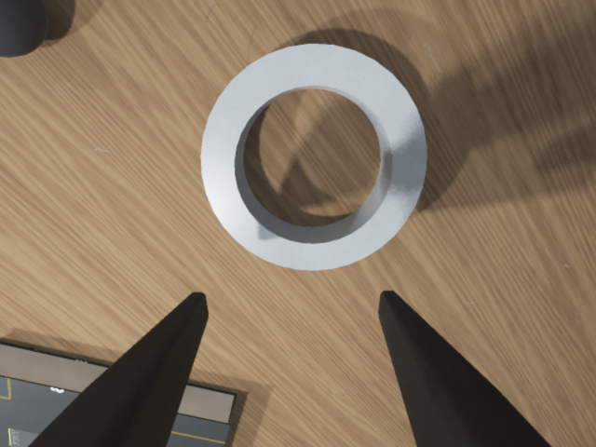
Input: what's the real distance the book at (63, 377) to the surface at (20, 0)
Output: about 219 millimeters
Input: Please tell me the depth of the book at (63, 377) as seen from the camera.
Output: about 208 millimeters
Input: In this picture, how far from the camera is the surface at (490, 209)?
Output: about 176 millimeters
